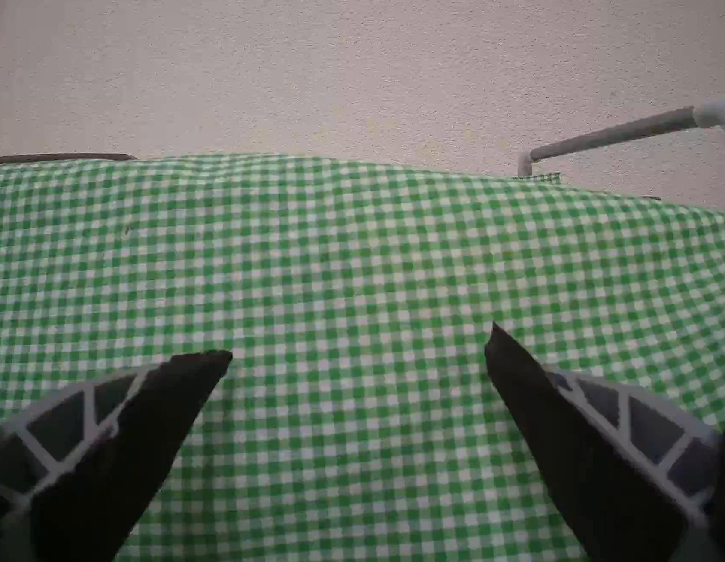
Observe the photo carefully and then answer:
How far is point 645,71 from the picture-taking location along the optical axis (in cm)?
45.9

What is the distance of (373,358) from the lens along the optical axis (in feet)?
0.422

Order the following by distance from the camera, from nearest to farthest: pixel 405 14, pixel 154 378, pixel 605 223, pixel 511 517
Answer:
1. pixel 154 378
2. pixel 511 517
3. pixel 605 223
4. pixel 405 14

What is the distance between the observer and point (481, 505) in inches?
4.52

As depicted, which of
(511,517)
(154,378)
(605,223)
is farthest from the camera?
(605,223)

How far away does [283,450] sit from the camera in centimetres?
12.2

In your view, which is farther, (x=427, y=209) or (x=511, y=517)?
(x=427, y=209)

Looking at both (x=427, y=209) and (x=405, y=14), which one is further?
(x=405, y=14)

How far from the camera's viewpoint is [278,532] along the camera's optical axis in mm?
117

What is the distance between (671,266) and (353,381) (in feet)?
0.373

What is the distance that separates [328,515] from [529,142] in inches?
17.91

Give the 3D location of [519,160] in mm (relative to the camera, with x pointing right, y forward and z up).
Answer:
(172, 443, 130)

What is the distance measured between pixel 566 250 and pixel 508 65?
1.323ft

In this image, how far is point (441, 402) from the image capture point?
0.414 ft

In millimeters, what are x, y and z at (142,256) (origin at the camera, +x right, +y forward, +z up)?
(-75, 137, 8)

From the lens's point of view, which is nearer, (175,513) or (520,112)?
(175,513)

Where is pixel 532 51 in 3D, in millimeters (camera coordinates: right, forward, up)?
(199, 447, 263)

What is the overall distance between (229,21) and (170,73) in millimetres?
92

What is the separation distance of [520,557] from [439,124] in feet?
1.410

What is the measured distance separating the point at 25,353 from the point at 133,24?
0.476 meters

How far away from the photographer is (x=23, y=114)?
0.442 m

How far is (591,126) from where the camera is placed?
0.459 m

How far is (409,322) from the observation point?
132 millimetres
